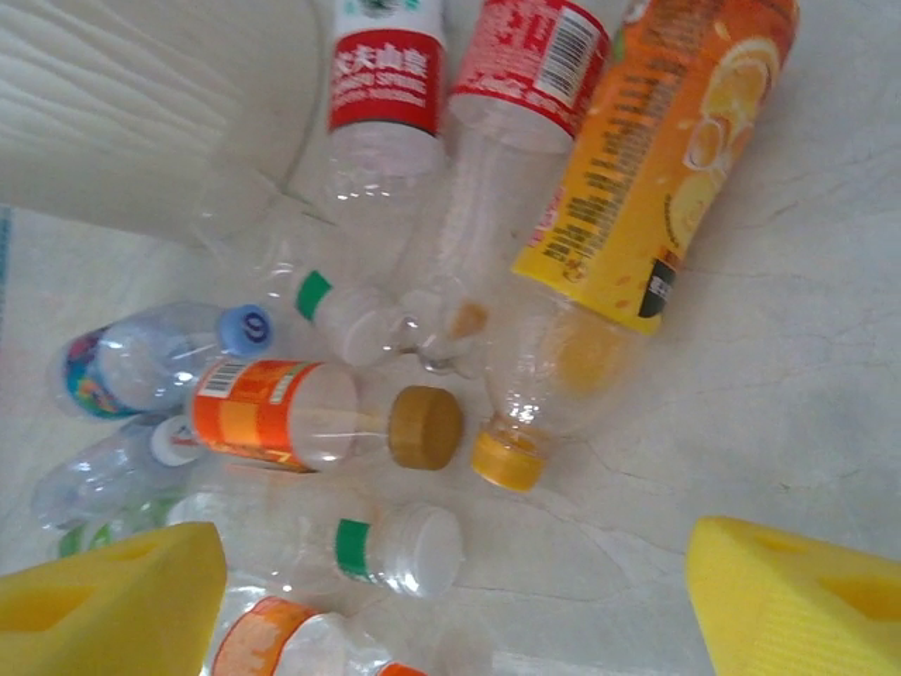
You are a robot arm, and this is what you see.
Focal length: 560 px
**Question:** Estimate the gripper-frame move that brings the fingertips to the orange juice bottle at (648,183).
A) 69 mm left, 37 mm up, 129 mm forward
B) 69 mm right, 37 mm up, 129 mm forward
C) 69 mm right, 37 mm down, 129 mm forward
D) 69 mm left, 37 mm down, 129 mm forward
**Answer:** B

